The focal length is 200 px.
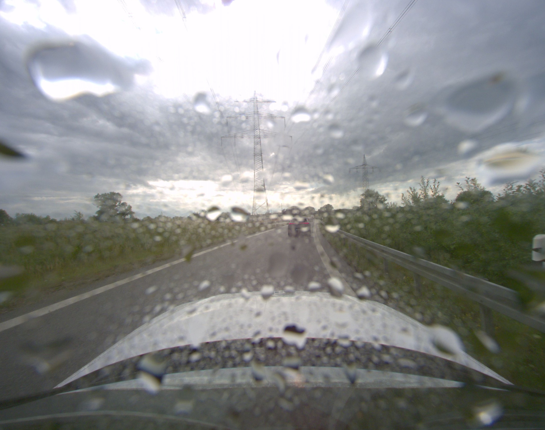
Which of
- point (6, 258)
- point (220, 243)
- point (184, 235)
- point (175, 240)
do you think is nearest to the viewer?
point (6, 258)

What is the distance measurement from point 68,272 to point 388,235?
1293 centimetres

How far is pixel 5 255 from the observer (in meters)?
6.68

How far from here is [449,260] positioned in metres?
6.37

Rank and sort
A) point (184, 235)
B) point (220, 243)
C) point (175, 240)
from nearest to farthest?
1. point (220, 243)
2. point (175, 240)
3. point (184, 235)

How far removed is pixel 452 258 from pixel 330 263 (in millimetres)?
3310

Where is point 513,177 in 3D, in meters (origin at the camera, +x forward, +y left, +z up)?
(3.80, -4.42, 0.68)

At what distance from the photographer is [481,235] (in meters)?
5.28

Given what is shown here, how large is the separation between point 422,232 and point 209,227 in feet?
56.3

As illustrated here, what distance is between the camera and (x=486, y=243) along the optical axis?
4.65m

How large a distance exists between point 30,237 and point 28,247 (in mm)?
536

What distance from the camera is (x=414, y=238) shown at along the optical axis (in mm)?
7549

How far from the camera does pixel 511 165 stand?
3.76 m

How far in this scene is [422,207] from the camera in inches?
417

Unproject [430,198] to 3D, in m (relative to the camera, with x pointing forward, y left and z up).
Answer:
(11.17, -8.46, 0.81)

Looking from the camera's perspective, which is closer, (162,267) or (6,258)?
(162,267)

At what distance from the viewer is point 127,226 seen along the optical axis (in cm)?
1466

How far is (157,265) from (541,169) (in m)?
10.1

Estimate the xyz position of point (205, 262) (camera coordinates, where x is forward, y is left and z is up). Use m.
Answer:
(6.83, 2.36, -1.60)

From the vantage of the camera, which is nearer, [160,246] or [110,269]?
[110,269]

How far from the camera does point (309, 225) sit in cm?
1478

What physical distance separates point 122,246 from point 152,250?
1.49m

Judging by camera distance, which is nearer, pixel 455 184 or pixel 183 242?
pixel 455 184
